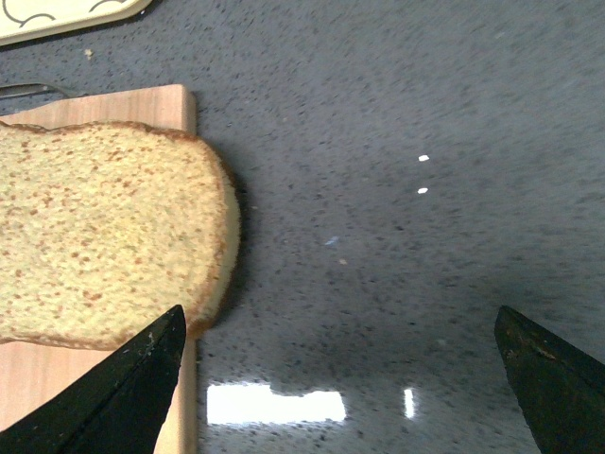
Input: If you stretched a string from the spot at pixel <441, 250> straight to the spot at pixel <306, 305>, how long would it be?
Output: around 7.1 cm
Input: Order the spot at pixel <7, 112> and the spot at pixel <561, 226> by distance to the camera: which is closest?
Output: the spot at pixel <561, 226>
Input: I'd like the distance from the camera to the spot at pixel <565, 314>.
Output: around 16.8 cm
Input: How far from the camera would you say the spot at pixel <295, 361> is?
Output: around 18.1 cm
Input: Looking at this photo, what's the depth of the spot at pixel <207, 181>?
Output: around 17.3 cm
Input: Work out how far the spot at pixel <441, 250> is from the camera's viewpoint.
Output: around 18.2 cm
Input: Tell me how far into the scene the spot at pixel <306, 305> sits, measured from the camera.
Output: around 18.6 cm
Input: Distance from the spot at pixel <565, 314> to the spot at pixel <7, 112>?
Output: around 33.6 cm
